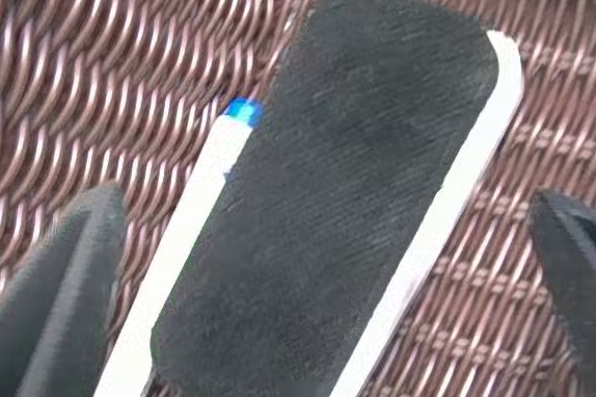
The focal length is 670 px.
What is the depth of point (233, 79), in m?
0.22
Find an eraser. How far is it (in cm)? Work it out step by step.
Location: (332, 212)
Opposite edges: (234, 167), (430, 268)
Apparent size = √((430 − 234)² + (268 − 167)²) = 220 px
Physical size ≈ 6.0 cm
Depth = focal length × physical size / apparent size = 670 × 6.0 / 220 = 18.3 cm
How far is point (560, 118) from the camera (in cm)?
19.1
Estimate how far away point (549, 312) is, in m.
0.19
